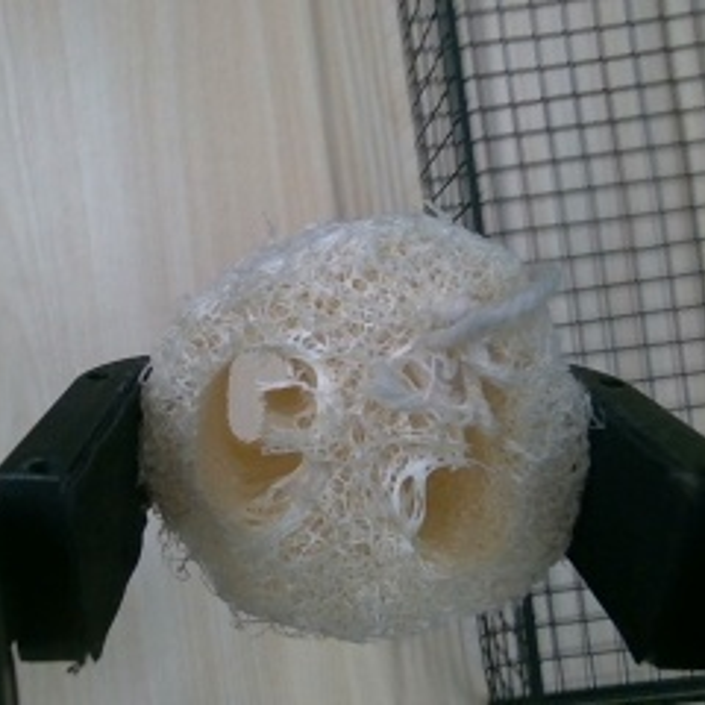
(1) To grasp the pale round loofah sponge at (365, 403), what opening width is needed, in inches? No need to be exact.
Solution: 2 inches
